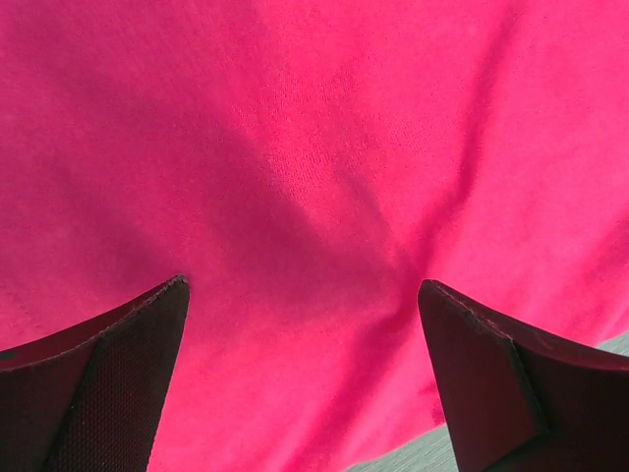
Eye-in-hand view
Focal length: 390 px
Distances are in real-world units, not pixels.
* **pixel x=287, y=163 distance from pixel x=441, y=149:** 6.0 centimetres
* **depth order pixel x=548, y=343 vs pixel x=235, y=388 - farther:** pixel x=235, y=388
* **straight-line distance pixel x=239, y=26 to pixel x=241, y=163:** 4.3 centimetres
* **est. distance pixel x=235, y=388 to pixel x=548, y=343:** 13.3 centimetres
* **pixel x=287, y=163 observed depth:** 13.9 centimetres
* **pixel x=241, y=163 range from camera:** 13.6 centimetres
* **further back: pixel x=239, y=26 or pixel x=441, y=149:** pixel x=441, y=149
